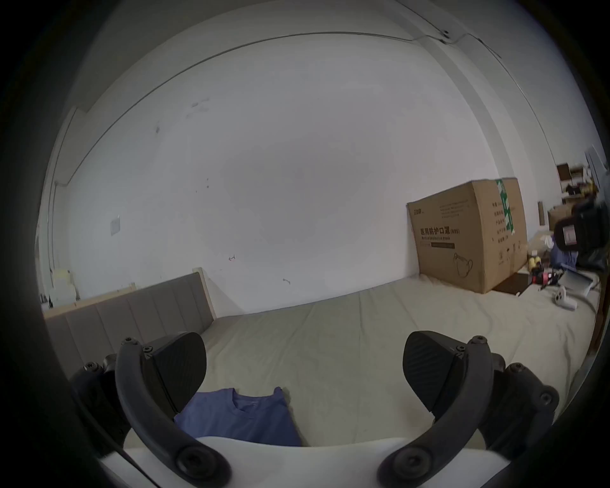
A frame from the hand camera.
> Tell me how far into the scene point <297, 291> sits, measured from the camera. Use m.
1.147
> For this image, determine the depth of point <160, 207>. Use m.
1.147
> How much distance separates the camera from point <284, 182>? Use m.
1.134
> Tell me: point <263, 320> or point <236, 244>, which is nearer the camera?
point <263, 320>
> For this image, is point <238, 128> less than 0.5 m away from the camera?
no
